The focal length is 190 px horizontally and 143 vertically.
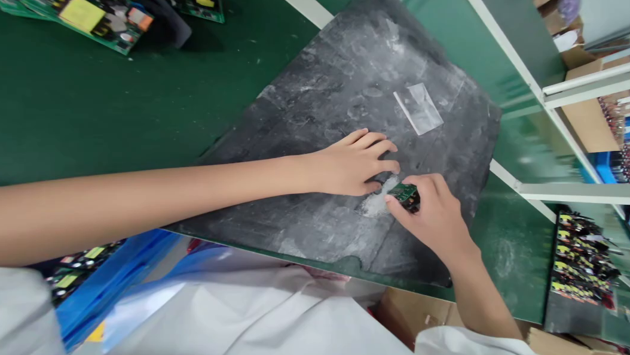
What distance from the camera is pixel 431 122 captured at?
298mm

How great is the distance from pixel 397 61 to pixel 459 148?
229 mm

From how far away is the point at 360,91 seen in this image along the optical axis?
0.874 feet

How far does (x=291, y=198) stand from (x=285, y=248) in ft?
0.237

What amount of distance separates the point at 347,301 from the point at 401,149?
13.10 inches

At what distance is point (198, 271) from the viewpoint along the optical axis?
34.1 cm

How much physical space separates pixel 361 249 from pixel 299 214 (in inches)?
4.23

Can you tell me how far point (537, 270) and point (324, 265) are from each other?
25.40 inches

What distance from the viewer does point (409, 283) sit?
0.924 ft

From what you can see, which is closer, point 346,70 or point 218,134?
point 218,134

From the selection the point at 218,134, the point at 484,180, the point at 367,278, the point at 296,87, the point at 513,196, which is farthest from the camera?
the point at 513,196

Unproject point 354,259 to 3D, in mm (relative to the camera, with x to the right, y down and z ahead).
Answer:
(53, 144, 254)

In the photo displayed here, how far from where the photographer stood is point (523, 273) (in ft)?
1.281

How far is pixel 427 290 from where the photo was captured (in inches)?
11.54

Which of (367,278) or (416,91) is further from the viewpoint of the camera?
(416,91)

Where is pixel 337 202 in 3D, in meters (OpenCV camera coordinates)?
(0.030, 0.042, 0.247)

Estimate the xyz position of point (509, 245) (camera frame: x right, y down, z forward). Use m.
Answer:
(0.456, 0.214, 0.380)

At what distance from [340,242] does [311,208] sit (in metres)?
0.071

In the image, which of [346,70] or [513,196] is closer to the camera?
[346,70]

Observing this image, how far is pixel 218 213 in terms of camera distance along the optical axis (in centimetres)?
21.2

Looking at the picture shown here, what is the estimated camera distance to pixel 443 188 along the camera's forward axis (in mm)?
204

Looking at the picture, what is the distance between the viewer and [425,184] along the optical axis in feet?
0.657

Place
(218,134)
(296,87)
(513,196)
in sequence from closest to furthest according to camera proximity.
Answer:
(218,134) < (296,87) < (513,196)
